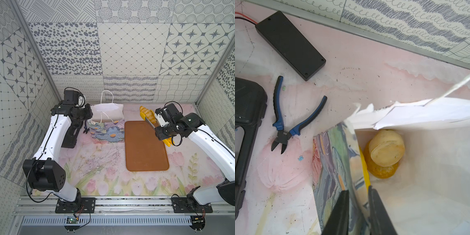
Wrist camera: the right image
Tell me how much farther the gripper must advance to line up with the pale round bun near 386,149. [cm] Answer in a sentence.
Along the tool axis, the pale round bun near 386,149 sits beyond the tool tip by 16.1 cm.

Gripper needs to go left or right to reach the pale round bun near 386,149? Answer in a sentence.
Aligning the TCP with the pale round bun near 386,149 requires a shift to the right.

